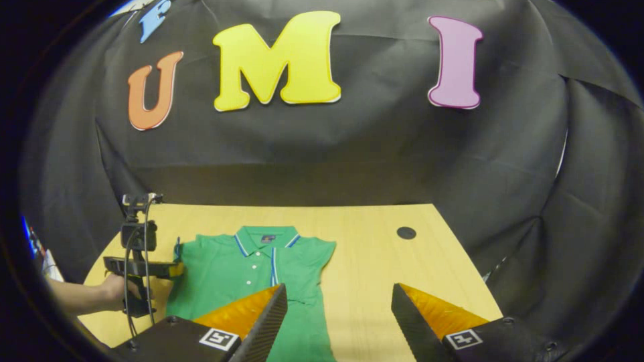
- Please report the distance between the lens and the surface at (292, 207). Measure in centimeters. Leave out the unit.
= 68.4
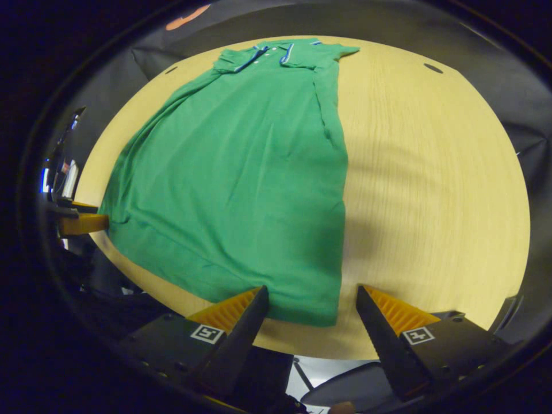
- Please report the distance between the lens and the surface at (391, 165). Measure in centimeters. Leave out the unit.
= 14.3
